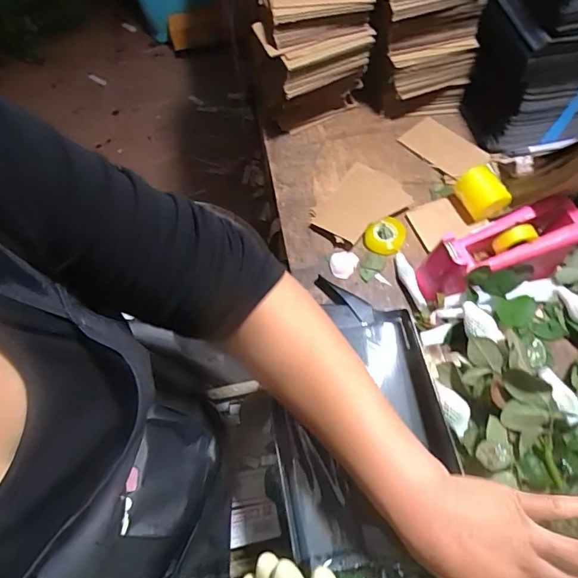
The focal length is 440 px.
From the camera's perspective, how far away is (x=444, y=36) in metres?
0.646

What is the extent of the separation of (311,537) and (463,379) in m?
0.244

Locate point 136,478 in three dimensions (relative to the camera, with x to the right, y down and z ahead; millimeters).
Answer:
(-124, 154, 357)

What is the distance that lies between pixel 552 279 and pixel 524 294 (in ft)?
0.140

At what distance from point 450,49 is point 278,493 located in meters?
0.671

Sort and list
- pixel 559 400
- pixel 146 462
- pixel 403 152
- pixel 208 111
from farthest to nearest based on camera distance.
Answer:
1. pixel 208 111
2. pixel 403 152
3. pixel 559 400
4. pixel 146 462

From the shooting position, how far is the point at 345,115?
2.499 feet

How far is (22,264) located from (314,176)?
1.812 feet

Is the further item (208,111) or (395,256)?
(208,111)

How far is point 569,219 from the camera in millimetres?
552

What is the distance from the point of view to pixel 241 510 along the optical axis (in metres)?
0.512

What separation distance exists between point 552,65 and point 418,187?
0.229 metres

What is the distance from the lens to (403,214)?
2.235 feet

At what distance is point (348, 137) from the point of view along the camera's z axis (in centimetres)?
76.0

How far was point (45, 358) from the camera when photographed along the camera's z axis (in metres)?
0.246

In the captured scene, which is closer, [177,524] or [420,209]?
[177,524]

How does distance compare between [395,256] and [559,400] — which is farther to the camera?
[395,256]

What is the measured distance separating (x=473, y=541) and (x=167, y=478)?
250 millimetres

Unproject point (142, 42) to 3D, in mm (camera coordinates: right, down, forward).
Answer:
(-787, -1329, 2360)

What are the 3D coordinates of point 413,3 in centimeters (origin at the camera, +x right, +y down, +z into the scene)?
(17.0, -38.9, 59.6)

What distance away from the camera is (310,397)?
0.338m

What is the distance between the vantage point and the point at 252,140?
1784mm

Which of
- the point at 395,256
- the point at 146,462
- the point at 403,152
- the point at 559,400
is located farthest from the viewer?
the point at 403,152
